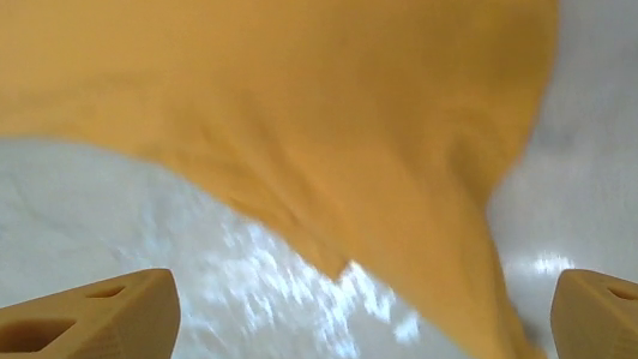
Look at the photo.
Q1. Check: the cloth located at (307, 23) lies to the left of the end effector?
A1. Yes

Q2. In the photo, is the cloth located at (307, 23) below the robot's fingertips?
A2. No

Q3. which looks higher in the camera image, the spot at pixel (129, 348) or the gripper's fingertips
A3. The gripper's fingertips

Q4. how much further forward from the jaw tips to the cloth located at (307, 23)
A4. Approximately 129mm

